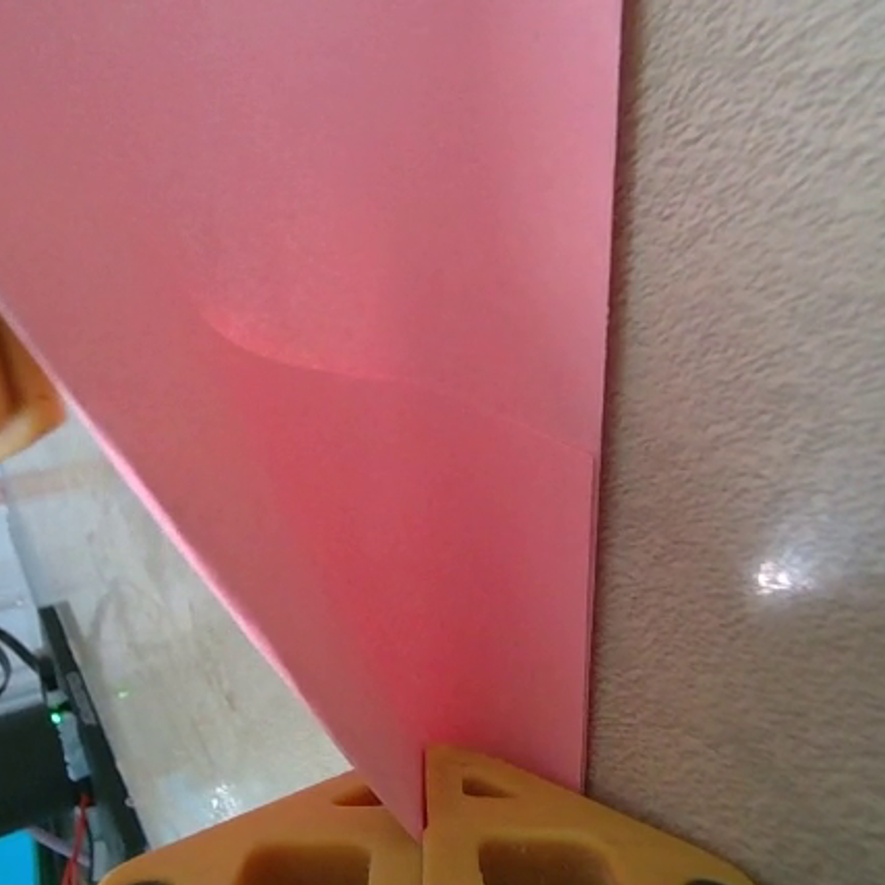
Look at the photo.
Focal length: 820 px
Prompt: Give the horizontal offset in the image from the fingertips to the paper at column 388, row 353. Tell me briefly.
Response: 4 mm left, approximately.

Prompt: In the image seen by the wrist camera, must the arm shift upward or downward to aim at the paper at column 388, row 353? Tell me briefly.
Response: Up.

